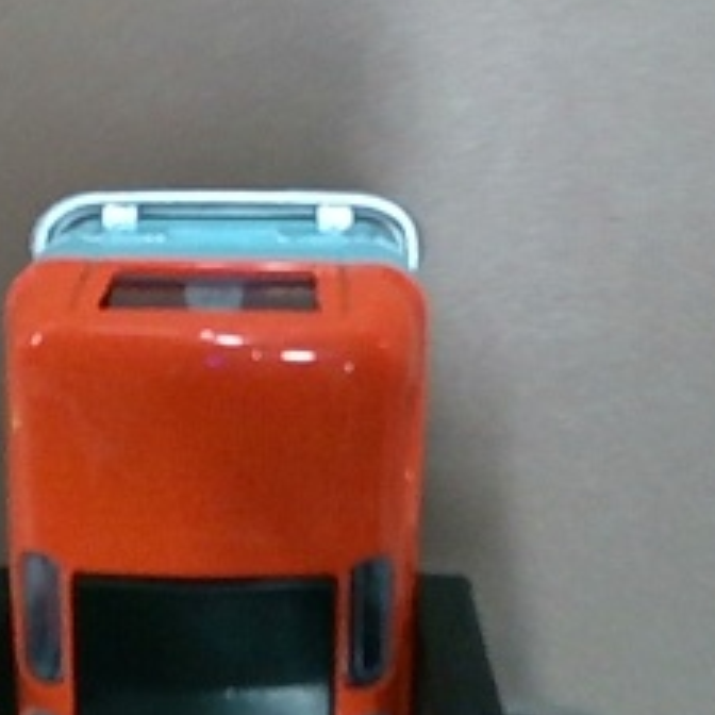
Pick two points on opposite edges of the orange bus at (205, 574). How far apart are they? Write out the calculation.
True size ≈ 4.3 cm
Opposite edges: (14, 574), (413, 574)
Size in pixels = 413 - 14 = 399 px
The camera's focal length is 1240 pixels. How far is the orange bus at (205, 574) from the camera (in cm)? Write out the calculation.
Depth = focal length × true size / size in pixels = 1240 × 4.3 / 399 = 13.4 cm
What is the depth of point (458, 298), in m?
0.181
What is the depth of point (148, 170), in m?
0.178
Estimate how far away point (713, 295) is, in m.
0.183
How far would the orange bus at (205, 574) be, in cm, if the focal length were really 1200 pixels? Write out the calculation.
Depth = focal length × true size / size in pixels = 1200 × 4.3 / 399 = 12.9 cm
